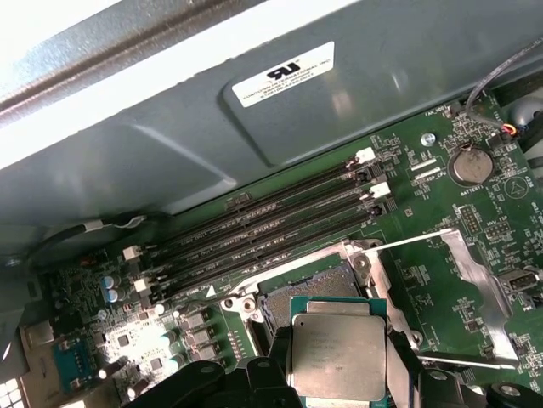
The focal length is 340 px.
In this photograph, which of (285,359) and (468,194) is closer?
(285,359)

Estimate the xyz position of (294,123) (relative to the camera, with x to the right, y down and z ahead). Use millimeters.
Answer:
(10, -33, 141)

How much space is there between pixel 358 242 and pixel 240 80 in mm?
132

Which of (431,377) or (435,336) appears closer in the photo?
(431,377)

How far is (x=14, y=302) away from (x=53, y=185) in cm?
9.6

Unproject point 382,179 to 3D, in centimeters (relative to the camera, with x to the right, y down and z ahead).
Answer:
(6.3, -1.4, 19.0)

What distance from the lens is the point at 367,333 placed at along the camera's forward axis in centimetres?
15.0

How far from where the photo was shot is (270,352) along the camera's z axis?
0.134m

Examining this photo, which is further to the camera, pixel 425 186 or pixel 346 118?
pixel 425 186

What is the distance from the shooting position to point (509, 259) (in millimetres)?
184

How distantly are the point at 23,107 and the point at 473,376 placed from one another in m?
0.221

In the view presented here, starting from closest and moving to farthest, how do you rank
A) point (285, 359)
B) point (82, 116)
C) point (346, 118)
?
1. point (82, 116)
2. point (285, 359)
3. point (346, 118)

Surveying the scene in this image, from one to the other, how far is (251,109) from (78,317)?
0.625 ft

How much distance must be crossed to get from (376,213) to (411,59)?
0.084 meters

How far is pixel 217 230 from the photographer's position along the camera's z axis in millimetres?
208

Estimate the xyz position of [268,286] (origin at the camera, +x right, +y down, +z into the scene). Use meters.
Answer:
(-0.002, 0.049, 0.201)

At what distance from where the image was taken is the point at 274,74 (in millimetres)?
93

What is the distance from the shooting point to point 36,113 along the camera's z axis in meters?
0.064

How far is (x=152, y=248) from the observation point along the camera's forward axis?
0.211 m

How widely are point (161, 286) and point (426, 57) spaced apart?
18.0 centimetres

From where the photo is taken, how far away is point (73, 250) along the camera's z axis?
203 millimetres

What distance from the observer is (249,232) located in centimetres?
20.5

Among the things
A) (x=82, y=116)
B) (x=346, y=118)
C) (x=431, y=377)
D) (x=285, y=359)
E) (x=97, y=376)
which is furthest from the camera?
(x=97, y=376)
